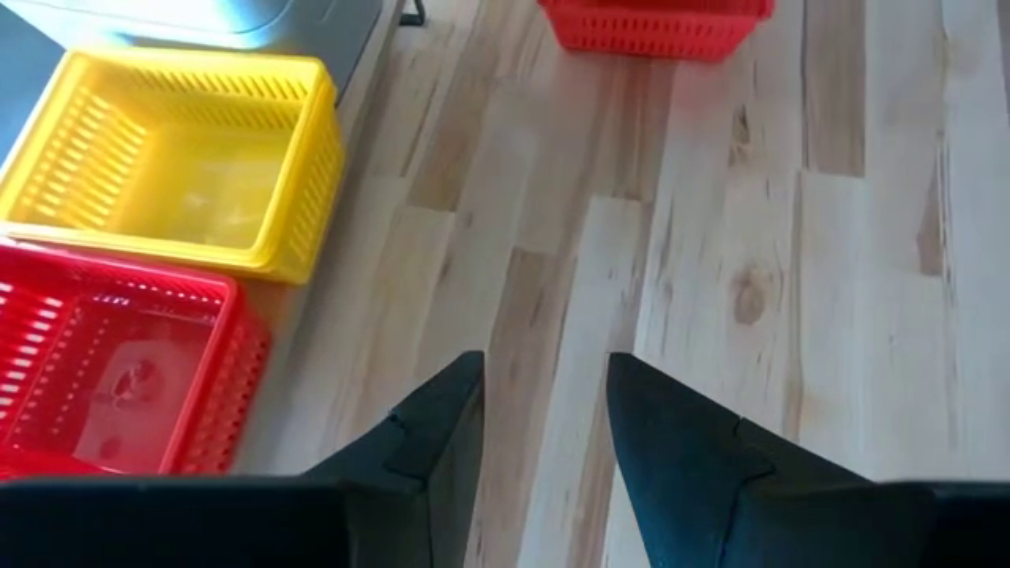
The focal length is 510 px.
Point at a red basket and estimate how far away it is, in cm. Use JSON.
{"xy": [660, 29], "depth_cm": 35.9}
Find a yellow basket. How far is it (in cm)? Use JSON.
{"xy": [174, 164], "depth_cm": 34.0}
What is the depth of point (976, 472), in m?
0.273
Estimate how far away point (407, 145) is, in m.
0.381
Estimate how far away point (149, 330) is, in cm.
32.1
